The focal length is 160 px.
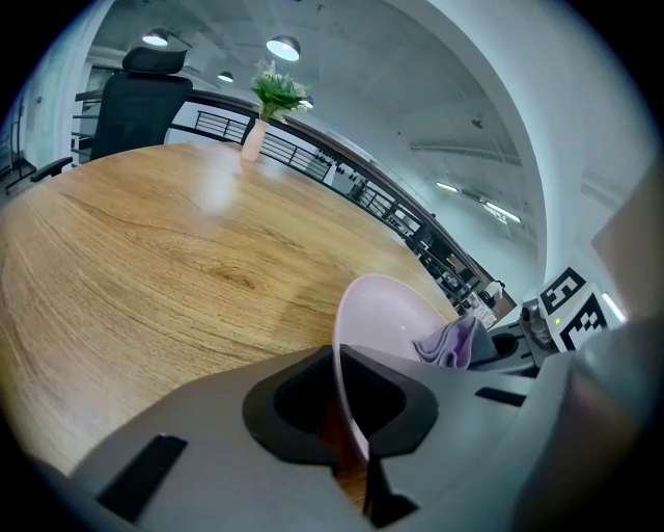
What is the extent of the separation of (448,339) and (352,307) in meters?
0.133

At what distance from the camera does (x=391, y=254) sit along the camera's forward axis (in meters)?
0.467

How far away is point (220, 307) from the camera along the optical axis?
0.099 meters

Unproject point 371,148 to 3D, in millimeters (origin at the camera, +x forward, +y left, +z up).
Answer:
(4359, -1341, 3977)

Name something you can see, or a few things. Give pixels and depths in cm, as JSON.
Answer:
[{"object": "pink plate", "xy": [386, 312], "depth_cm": 18.1}]

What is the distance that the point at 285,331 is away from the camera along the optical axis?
115 mm

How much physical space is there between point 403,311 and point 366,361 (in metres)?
0.137

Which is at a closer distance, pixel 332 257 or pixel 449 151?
pixel 332 257

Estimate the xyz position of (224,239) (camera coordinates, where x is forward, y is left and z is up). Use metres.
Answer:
(0.145, 0.113, 0.030)

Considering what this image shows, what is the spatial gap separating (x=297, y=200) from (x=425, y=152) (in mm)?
5801

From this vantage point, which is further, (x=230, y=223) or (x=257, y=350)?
(x=230, y=223)

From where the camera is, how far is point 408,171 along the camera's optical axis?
184.02 inches

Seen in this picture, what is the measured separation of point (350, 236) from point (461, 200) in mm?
6282

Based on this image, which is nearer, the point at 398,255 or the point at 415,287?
the point at 415,287

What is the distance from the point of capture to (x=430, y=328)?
201 millimetres

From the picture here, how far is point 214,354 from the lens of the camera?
7.5cm

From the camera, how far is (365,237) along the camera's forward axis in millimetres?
430

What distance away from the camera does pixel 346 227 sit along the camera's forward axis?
399 mm
